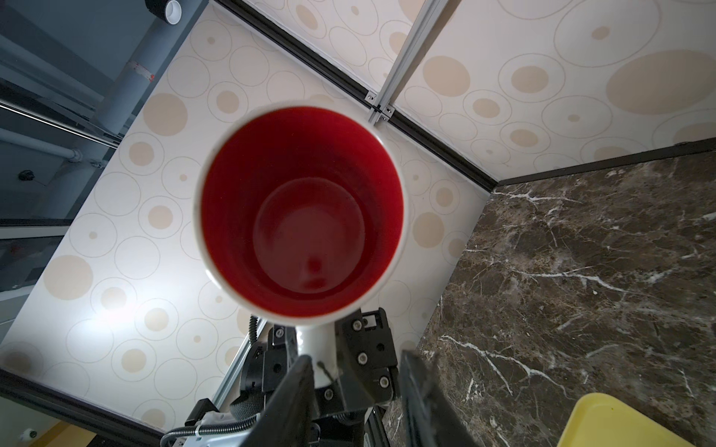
(1) closest to cam between the point at (408, 326) and the point at (654, 146)? Tell me briefly.
Solution: The closer one is the point at (654, 146).
(2) The point at (641, 45) or the point at (444, 17), farther from camera? Tell me briefly.
Solution: The point at (444, 17) is further away.
(3) Along the optical axis, what's the offset from the point at (648, 365) to the point at (619, 169)? Tell me briefly.
Solution: The gap is 0.143 m.
(4) Tell me the distance from the viewpoint to the point at (143, 387). Tell me briefly.
Solution: I'd estimate 0.647 m.
(5) Give the 3D distance separating the point at (444, 17) and the point at (648, 365). Tell me briefly.
Solution: The distance is about 0.531 m.
